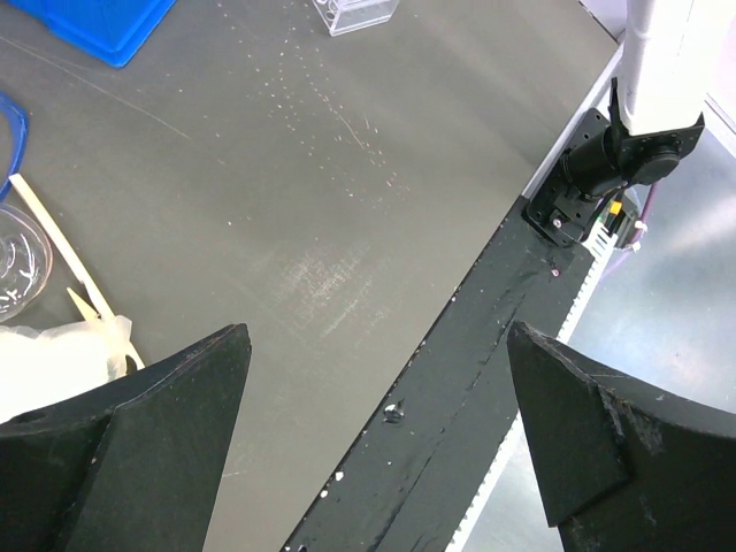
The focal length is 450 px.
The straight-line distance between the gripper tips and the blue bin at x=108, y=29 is 35.3 cm.
